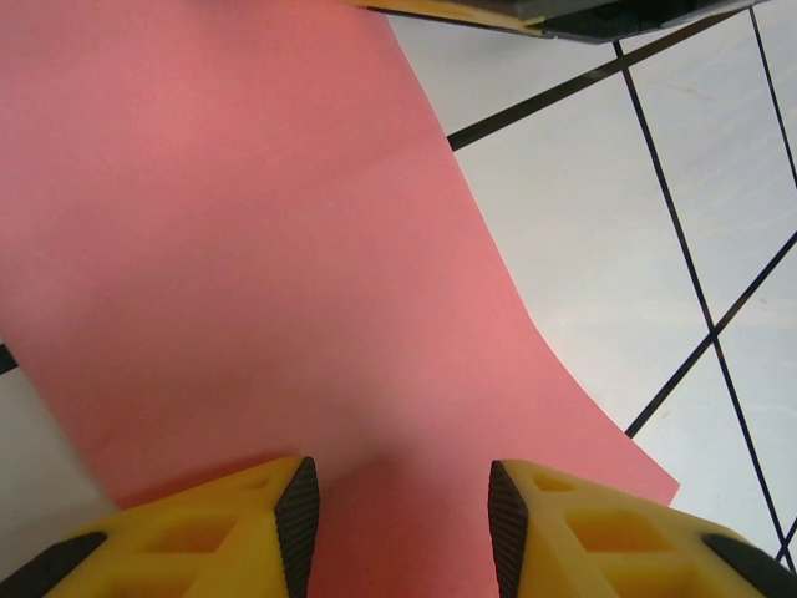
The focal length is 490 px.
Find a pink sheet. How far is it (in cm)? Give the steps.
Position in the image: (253, 270)
Edges: (61, 424), (458, 174)
Apparent size = sqrt((458 - 61)^2 + (424 - 174)^2) = 469 px
Real size ≈ 9.3 cm
Distance from the camera = focal length * real size / apparent size = 490 * 9.3 / 469 = 9.7 cm
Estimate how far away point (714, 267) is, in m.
0.179
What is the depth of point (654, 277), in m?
0.159
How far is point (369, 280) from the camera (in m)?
0.104
